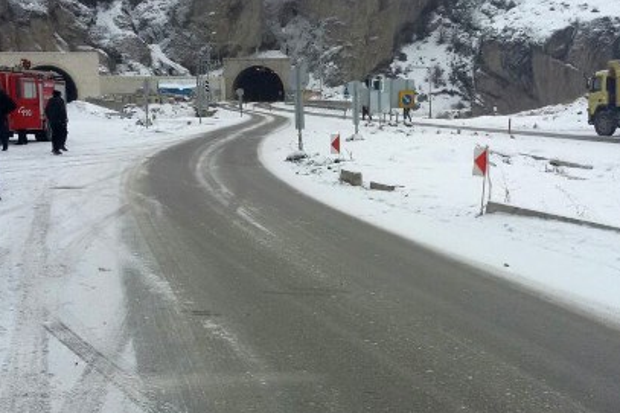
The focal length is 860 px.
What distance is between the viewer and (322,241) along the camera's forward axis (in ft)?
34.5

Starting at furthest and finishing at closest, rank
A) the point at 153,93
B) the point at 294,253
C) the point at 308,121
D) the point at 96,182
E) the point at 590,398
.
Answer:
the point at 153,93 > the point at 308,121 > the point at 96,182 > the point at 294,253 > the point at 590,398

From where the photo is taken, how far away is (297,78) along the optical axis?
23438 mm

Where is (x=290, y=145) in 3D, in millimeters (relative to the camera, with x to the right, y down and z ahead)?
(-655, -2021, 28566)

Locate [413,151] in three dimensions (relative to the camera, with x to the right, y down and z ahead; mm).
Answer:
(2953, -1562, 24487)

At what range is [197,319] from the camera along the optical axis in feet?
22.4

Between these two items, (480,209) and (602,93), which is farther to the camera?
(602,93)

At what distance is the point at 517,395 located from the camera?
5242 mm

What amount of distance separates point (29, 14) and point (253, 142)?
47.9m

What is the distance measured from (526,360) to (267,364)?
180cm

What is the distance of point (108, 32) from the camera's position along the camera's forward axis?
80.4 metres

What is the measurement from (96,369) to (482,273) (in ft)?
15.3

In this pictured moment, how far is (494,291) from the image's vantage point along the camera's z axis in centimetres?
808

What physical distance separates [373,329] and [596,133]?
30.1m

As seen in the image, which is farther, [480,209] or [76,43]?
[76,43]

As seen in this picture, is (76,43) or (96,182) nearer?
(96,182)

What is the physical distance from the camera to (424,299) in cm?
769

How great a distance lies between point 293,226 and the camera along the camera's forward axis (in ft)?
38.3

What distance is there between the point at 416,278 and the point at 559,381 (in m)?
3.16

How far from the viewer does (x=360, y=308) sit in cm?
730

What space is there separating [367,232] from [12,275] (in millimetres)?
4790

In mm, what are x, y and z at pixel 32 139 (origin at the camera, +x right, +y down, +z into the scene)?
(-9928, -2399, 30944)

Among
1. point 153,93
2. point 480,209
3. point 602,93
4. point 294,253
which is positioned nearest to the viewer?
point 294,253
